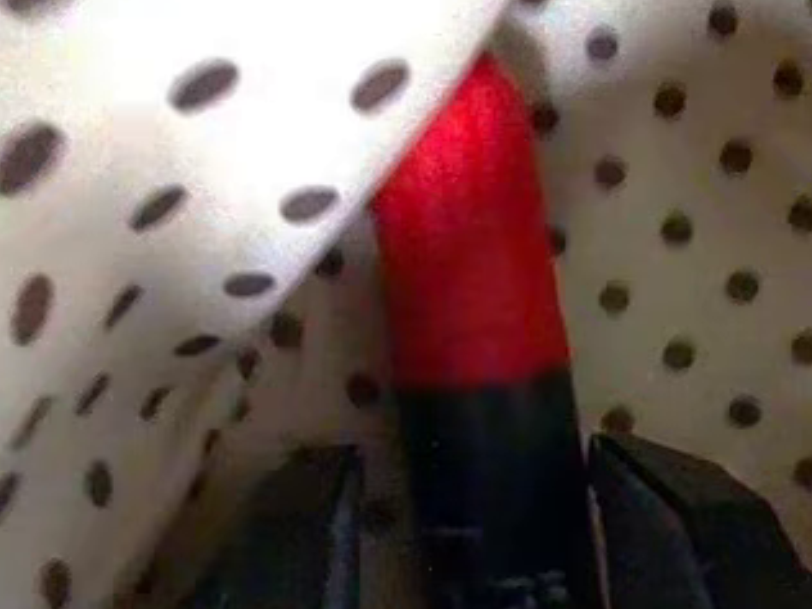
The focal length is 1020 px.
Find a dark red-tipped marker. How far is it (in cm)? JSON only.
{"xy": [479, 343], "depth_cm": 9.3}
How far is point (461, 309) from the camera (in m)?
0.09
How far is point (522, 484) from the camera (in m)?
0.10
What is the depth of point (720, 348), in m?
0.11
